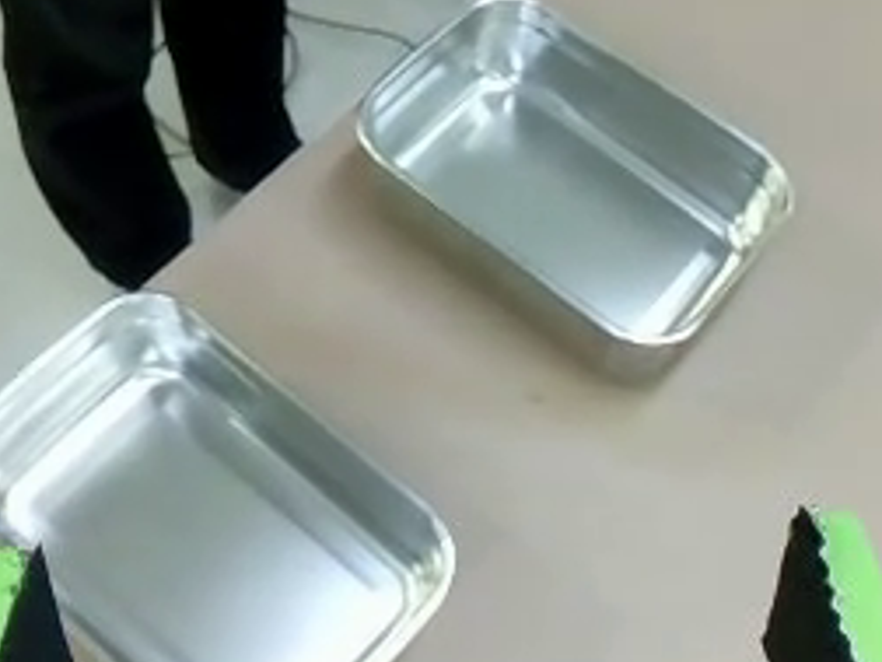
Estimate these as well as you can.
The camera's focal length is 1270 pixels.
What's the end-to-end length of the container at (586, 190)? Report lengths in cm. That's around 18.6 cm.
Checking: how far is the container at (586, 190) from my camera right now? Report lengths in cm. Estimated at 61.2 cm.
